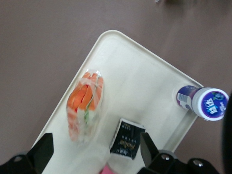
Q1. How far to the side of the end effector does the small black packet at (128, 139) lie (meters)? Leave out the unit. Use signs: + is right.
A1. +0.050

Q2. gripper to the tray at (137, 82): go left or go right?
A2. right

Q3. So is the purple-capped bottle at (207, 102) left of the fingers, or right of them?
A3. right

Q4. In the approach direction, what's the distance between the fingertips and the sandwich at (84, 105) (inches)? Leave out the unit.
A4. 2.8

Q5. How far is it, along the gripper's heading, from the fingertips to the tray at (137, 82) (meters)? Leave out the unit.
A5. 0.176

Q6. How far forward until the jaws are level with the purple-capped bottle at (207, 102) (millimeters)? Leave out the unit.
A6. 93

